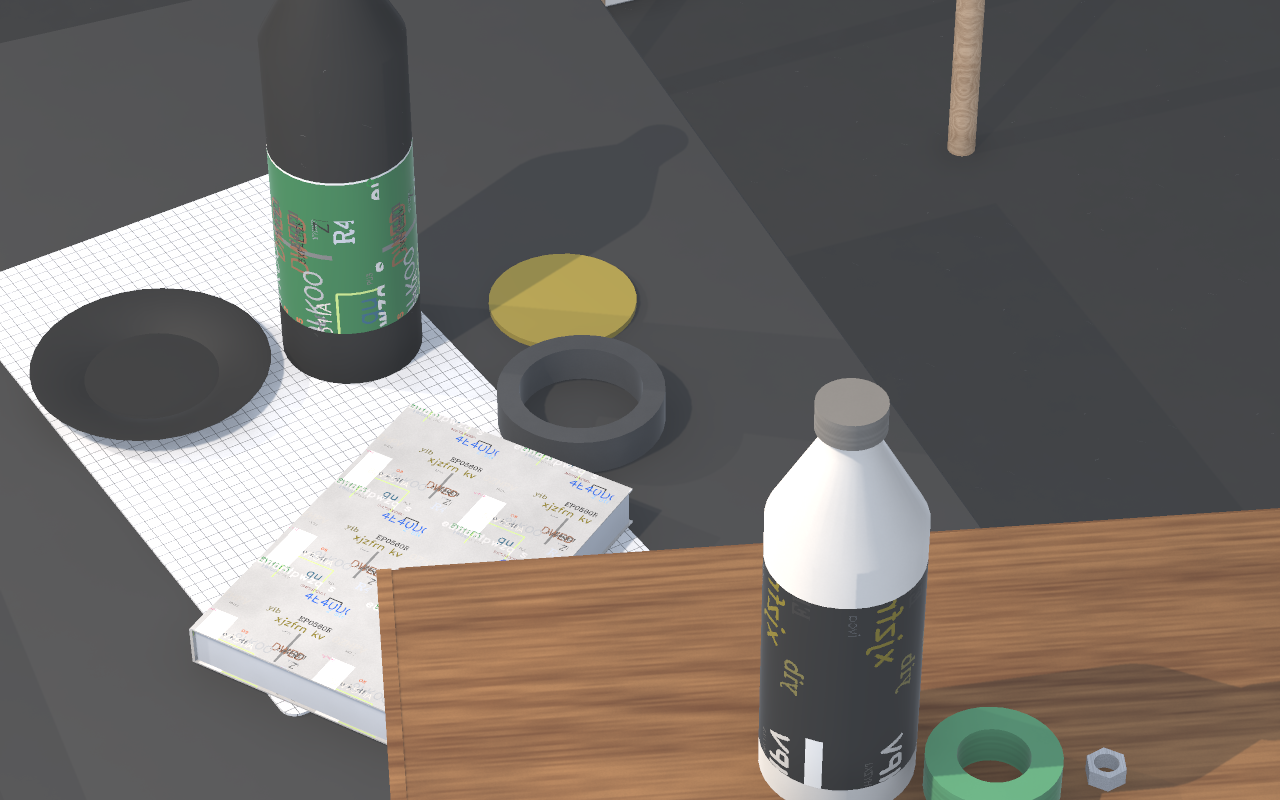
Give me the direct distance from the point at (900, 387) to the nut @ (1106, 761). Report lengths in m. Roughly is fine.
1.9 m.
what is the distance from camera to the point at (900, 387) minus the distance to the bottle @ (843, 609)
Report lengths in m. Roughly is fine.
2.0 m.
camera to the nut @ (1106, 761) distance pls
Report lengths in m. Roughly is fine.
1.6 m.
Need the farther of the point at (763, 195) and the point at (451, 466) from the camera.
The point at (763, 195).
